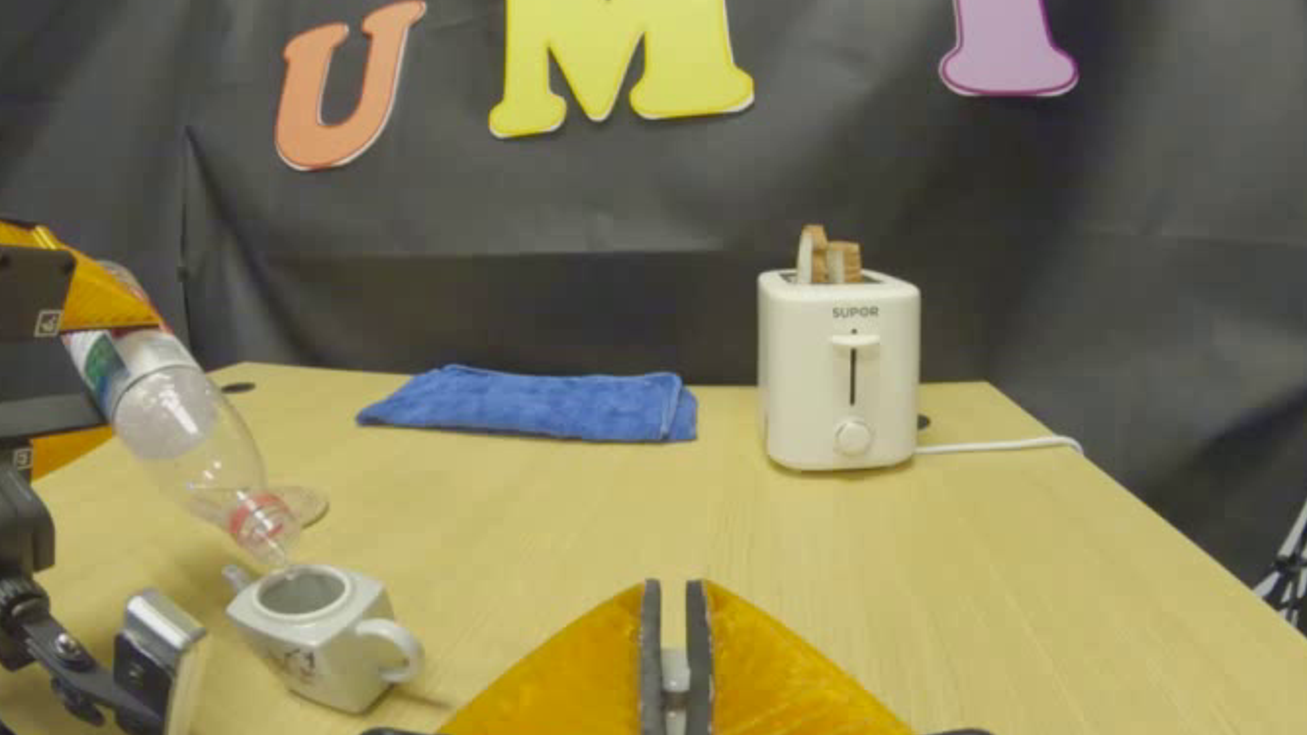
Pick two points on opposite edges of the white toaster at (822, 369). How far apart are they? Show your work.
Physical size ≈ 12.5 cm
Endpoints: (757, 368), (916, 372)
Apparent size = √((916 − 757)² + (372 − 368)²) = 159 px
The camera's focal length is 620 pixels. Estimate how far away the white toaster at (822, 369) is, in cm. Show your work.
Depth = focal length × physical size ÷ apparent size = 620 × 12.5 ÷ 159 = 48.7 cm
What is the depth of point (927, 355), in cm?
67.8
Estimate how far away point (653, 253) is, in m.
0.721
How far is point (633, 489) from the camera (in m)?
0.463
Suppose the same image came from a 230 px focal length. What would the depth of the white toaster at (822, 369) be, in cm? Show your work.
Depth = focal length × physical size ÷ apparent size = 230 × 12.5 ÷ 159 = 18.1 cm
